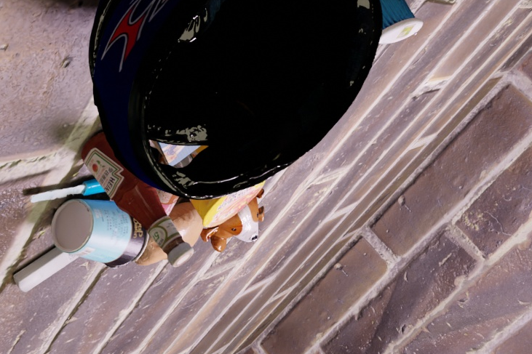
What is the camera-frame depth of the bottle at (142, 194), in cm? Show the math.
Edges: (86, 143), (190, 257)
True size parallel to the image plane ≈ 20.2 cm
Size in pixels = √((190 - 86)² + (257 - 143)²) = 154 px
Focal length ≈ 670 px
Depth = focal length · true size / size in pixels = 670 · 20.2 / 154 = 87.9 cm
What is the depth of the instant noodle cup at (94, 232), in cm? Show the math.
Edges: (53, 217), (146, 244)
True size parallel to the image plane ≈ 14.6 cm
Size in pixels = √((146 - 53)² + (244 - 217)²) = 97 px
Depth = focal length · true size / size in pixels = 670 · 14.6 / 97 = 100.8 cm
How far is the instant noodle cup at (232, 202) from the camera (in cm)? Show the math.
Edges: (190, 201), (264, 181)
True size parallel to the image plane ≈ 13.4 cm
Size in pixels = √((264 - 190)² + (201 - 181)²) = 77 px
Depth = focal length · true size / size in pixels = 670 · 13.4 / 77 = 116.6 cm
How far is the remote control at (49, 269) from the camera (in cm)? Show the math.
Edges: (21, 291), (75, 255)
True size parallel to the image plane ≈ 10.5 cm
Size in pixels = √((75 - 21)² + (291 - 255)²) = 65 px
Depth = focal length · true size / size in pixels = 670 · 10.5 / 65 = 108.2 cm
